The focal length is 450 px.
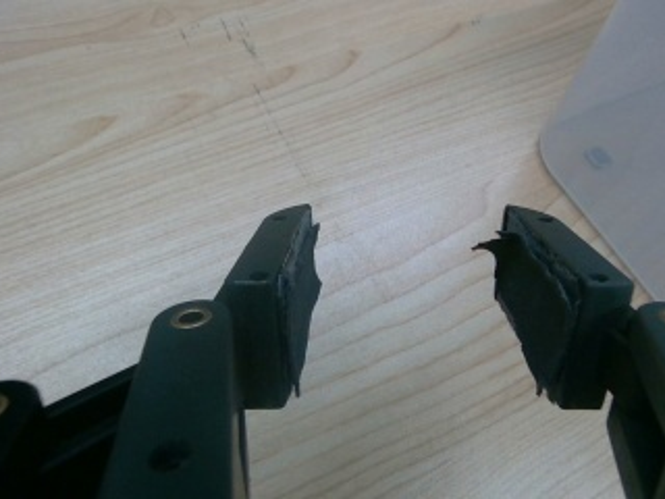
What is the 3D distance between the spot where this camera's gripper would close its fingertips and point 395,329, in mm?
63

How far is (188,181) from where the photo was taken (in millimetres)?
187

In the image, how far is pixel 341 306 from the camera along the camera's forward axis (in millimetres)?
164

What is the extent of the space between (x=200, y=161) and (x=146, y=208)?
29 millimetres

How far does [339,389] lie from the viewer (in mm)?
150

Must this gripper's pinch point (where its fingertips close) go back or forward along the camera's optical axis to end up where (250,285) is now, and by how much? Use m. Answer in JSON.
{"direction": "back", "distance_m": 0.027}

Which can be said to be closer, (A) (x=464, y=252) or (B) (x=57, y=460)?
(B) (x=57, y=460)

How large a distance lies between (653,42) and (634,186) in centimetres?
5.1

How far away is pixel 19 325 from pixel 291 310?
0.400 feet

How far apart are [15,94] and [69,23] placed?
0.049 metres

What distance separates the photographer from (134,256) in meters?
0.172

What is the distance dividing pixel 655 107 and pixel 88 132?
21.7cm

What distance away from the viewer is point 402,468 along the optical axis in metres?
0.138

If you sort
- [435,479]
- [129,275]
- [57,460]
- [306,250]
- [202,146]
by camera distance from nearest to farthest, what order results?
[57,460] → [306,250] → [435,479] → [129,275] → [202,146]

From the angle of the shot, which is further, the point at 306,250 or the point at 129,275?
the point at 129,275

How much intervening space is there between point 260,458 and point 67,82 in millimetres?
183

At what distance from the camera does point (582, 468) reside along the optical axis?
0.138 metres

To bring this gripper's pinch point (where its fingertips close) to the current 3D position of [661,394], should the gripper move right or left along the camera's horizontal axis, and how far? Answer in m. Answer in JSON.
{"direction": "right", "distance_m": 0.031}

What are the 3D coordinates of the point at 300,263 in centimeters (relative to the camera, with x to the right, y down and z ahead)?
(-0.6, 0.3, 9.5)

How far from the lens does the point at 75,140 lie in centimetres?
19.6

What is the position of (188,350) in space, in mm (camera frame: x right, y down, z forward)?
(-21, 15, 70)

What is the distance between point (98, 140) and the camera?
19.6 cm

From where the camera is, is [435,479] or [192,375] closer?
[192,375]

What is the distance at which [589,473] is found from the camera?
13.7cm

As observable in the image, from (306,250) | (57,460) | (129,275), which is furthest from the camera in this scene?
(129,275)

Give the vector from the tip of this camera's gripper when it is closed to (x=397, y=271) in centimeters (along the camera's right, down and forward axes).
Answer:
(1.0, 1.3, 6.4)

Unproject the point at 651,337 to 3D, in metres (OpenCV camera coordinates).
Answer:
(0.048, 0.013, 0.064)
